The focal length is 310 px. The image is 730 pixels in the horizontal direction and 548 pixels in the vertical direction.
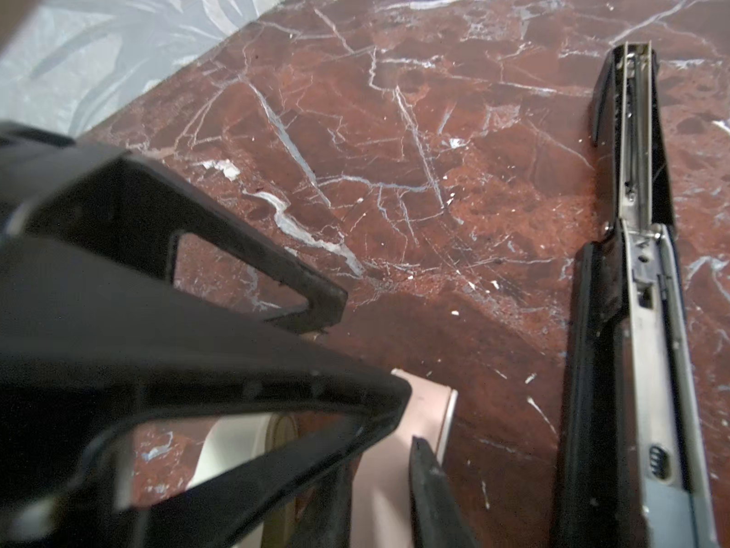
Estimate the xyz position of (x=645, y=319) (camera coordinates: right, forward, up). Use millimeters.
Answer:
(101, 106, -15)

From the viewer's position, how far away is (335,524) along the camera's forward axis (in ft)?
0.208

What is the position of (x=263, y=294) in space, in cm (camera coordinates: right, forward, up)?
(-6.1, 18.8, -1.2)

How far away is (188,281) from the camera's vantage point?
0.681ft

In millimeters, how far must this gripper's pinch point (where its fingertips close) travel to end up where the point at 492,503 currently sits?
58

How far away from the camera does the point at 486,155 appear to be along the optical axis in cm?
20.5

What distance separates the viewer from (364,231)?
0.195m

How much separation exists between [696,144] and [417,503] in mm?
239

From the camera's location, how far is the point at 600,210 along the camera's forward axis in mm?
164

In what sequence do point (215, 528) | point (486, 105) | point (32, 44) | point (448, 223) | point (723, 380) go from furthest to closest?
point (32, 44) > point (486, 105) > point (448, 223) > point (723, 380) > point (215, 528)

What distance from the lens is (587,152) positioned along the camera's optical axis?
18.7cm

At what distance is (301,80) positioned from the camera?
0.312 meters

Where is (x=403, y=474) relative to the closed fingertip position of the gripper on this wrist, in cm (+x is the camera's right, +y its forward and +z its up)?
(0.9, -0.1, -0.6)

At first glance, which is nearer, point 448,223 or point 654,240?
point 654,240

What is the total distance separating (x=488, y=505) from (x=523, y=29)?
340 millimetres

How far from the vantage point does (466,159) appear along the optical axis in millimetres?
207

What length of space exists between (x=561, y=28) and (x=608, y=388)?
29.0cm

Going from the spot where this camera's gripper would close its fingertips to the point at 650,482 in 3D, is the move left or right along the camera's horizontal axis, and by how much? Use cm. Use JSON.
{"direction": "right", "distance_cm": 7.8}

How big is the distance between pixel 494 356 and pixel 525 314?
1.01 inches

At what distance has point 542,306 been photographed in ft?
0.480

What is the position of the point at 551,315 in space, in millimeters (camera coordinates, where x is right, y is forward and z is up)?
(89, 143, -19)

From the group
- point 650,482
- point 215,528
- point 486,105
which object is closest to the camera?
point 215,528

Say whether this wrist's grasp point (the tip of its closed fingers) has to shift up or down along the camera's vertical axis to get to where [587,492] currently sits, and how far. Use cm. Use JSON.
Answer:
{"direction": "down", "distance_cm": 1.9}

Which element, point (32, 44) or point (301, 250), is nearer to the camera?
point (301, 250)

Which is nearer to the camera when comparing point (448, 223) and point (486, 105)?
point (448, 223)

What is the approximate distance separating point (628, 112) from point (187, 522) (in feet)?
0.785

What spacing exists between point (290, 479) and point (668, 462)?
0.349ft
